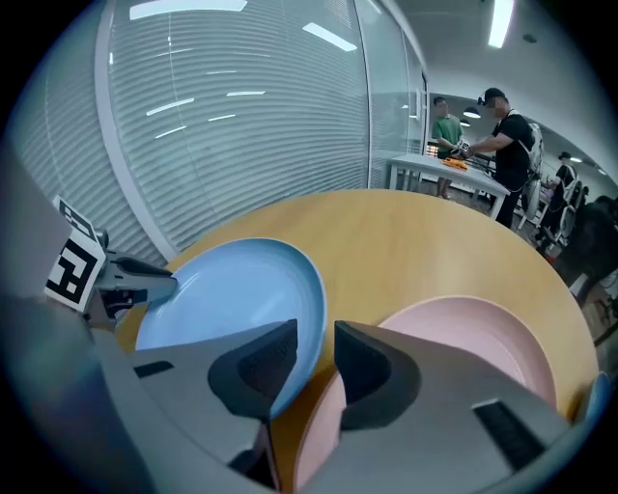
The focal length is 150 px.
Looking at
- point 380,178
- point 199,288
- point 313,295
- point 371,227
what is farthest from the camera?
point 380,178

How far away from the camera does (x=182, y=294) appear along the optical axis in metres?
0.158

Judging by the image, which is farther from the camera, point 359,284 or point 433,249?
point 433,249

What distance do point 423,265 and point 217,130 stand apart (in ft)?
1.879

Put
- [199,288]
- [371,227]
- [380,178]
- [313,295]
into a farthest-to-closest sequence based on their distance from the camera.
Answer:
[380,178] → [371,227] → [199,288] → [313,295]

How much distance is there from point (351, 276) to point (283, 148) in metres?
0.509

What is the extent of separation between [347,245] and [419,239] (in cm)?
14.5

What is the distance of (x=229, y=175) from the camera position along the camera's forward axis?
1.248 feet

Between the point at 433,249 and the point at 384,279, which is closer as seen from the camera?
the point at 384,279

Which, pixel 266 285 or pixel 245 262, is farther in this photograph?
pixel 245 262

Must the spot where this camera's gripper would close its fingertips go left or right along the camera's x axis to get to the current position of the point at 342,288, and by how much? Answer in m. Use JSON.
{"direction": "right", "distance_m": 0.048}

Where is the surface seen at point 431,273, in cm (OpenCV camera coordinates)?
(17.9, 3.7, 18.3)

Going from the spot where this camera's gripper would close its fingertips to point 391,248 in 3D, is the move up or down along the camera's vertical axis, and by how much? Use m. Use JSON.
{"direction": "up", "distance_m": 0.054}

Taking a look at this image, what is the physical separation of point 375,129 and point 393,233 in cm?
100.7

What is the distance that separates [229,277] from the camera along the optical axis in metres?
0.179

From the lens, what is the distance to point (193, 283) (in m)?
0.172

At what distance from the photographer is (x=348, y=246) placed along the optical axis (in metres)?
0.253

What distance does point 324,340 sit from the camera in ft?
0.422

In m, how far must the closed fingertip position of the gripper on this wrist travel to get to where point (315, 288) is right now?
0.043

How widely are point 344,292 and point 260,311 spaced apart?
0.106m

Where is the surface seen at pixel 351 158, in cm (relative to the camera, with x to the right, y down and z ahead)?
(23.5, -53.2, 76.6)

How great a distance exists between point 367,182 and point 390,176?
499 mm

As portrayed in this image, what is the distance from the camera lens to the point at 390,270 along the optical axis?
201 millimetres

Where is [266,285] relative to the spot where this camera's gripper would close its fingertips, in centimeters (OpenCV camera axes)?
(-4.7, -1.0, 5.9)

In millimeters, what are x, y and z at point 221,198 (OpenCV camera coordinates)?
(-277, -155, 393)

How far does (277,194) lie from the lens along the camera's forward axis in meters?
0.535

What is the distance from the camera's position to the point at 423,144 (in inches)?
97.36
